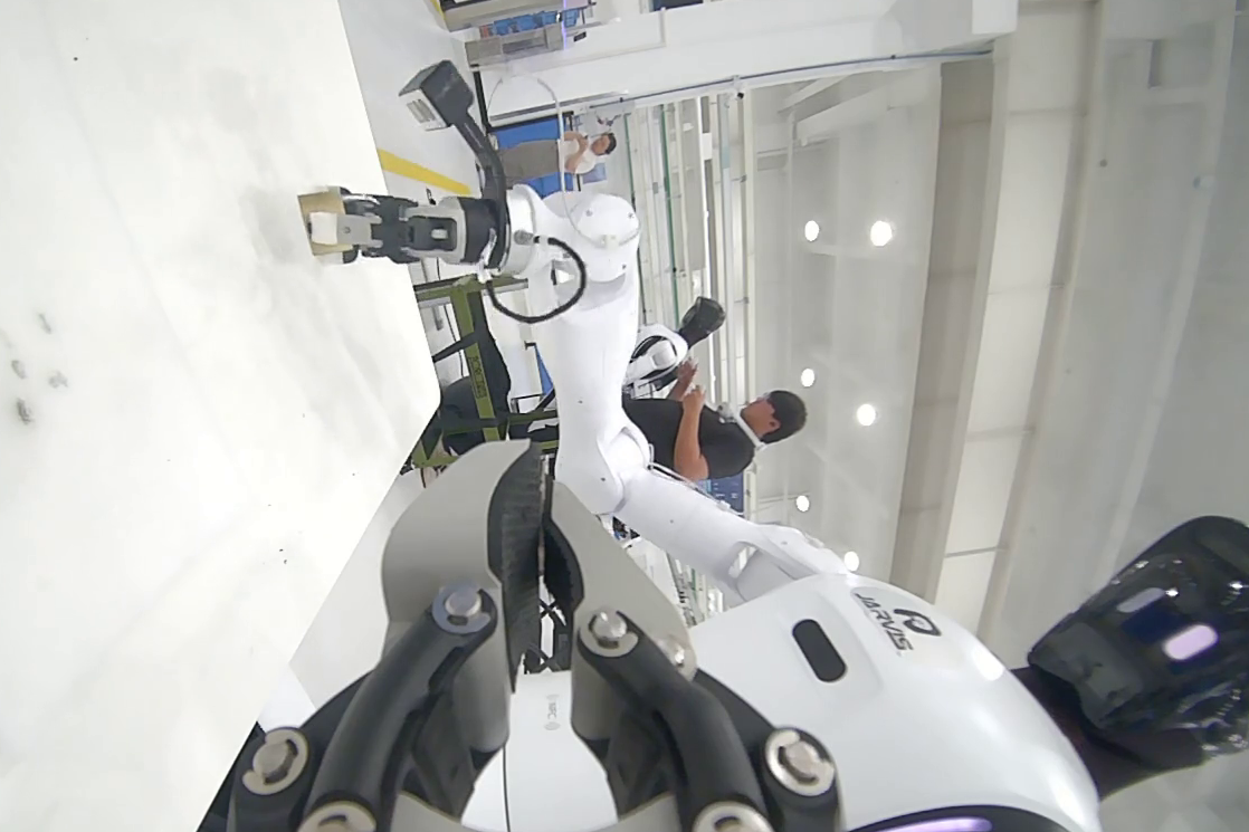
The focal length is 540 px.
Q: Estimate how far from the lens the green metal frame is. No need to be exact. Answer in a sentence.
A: The distance from the camera to the green metal frame comes out to 186 centimetres.
